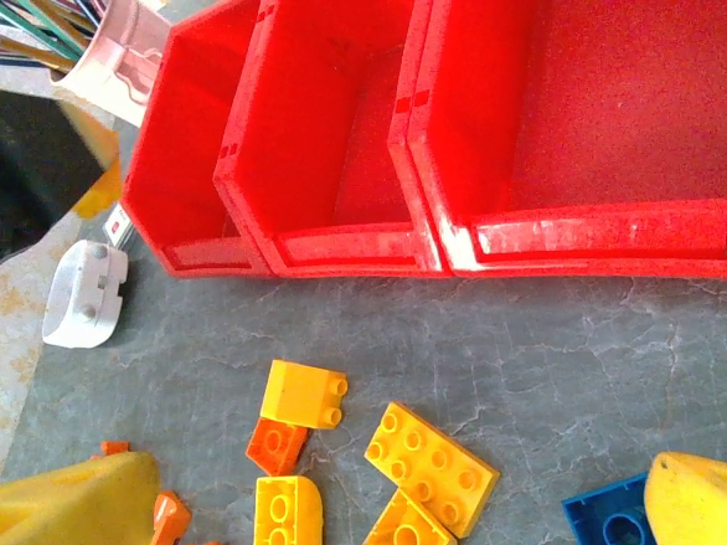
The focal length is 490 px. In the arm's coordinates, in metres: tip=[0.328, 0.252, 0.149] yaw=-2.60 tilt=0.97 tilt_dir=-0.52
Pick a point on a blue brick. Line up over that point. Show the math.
Blue brick: at (614, 540)
Going straight down, the gripper lands at: (593, 473)
Error right in the image ≈ 0.010 m
Error up in the image ≈ -0.022 m
Image right, in the arm's axes = (cos(yaw), sin(yaw)) = (cos(-2.60), sin(-2.60)) = (-0.857, -0.516)
Image up, in the arm's axes = (-sin(yaw), cos(yaw)) = (0.516, -0.857)
Move = error right × image right + error up × image up = 0.010 × (-0.857, -0.516) + (-0.022) × (0.516, -0.857) = (-0.020, 0.014) m
Target = tip + move = (0.328, 0.252) + (-0.020, 0.014) = (0.308, 0.266) m
Distance to move = √((-0.020)² + 0.014²) = 0.024 m
Lined up already (within 0.02 m)? 0.024 ≥ 0.02, so no
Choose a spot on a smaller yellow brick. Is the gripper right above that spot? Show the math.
Smaller yellow brick: at (304, 395)
Going straight down, the gripper lands at: (593, 473)
Error right in the image ≈ -0.139 m
Error up in the image ≈ 0.040 m
Image right, in the arm's axes = (cos(yaw), sin(yaw)) = (cos(-2.60), sin(-2.60)) = (-0.857, -0.516)
Image up, in the arm's axes = (-sin(yaw), cos(yaw)) = (0.516, -0.857)
Move = error right × image right + error up × image up = -0.139 × (-0.857, -0.516) + 0.040 × (0.516, -0.857) = (0.140, 0.037) m
Target = tip + move = (0.328, 0.252) + (0.140, 0.037) = (0.468, 0.289) m
Distance to move = √(0.140² + 0.037²) = 0.145 m
Lined up (within 0.02 m)? 0.145 ≥ 0.02, so no
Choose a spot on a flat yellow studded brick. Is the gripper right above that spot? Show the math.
Flat yellow studded brick: at (428, 466)
Going straight down, the gripper lands at: (593, 473)
Error right in the image ≈ -0.070 m
Error up in the image ≈ 0.004 m
Image right, in the arm's axes = (cos(yaw), sin(yaw)) = (cos(-2.60), sin(-2.60)) = (-0.857, -0.516)
Image up, in the arm's axes = (-sin(yaw), cos(yaw)) = (0.516, -0.857)
Move = error right × image right + error up × image up = -0.070 × (-0.857, -0.516) + 0.004 × (0.516, -0.857) = (0.062, 0.033) m
Target = tip + move = (0.328, 0.252) + (0.062, 0.033) = (0.390, 0.285) m
Distance to move = √(0.062² + 0.033²) = 0.070 m
Lined up (within 0.02 m)? 0.070 ≥ 0.02, so no
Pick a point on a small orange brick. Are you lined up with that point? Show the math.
Small orange brick: at (276, 441)
Going straight down, the gripper lands at: (593, 473)
Error right in the image ≈ -0.177 m
Error up in the image ≈ 0.019 m
Image right, in the arm's axes = (cos(yaw), sin(yaw)) = (cos(-2.60), sin(-2.60)) = (-0.857, -0.516)
Image up, in the arm's axes = (-sin(yaw), cos(yaw)) = (0.516, -0.857)
Move = error right × image right + error up × image up = -0.177 × (-0.857, -0.516) + 0.019 × (0.516, -0.857) = (0.161, 0.075) m
Target = tip + move = (0.328, 0.252) + (0.161, 0.075) = (0.489, 0.327) m
Distance to move = √(0.161² + 0.075²) = 0.178 m
Lined up (within 0.02 m)? 0.178 ≥ 0.02, so no
